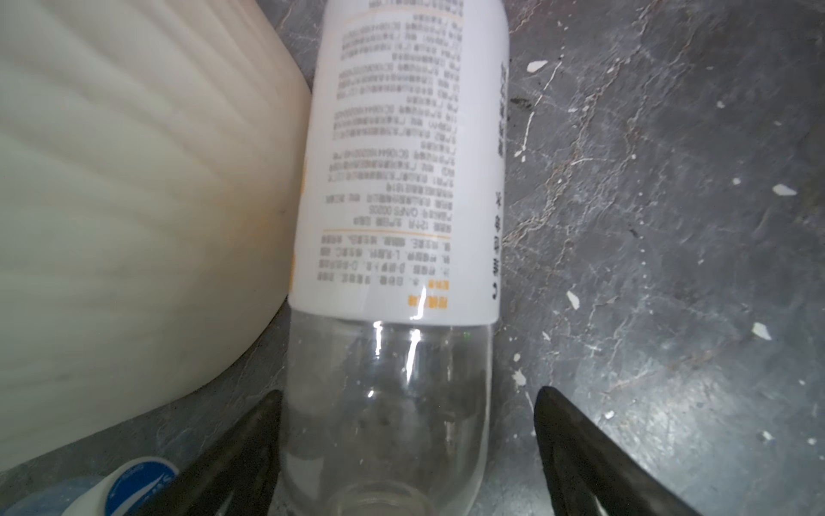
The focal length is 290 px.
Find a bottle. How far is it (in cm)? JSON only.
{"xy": [396, 280], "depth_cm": 6.8}
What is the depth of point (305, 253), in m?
0.074
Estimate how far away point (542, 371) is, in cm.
11.5
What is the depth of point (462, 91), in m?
0.078
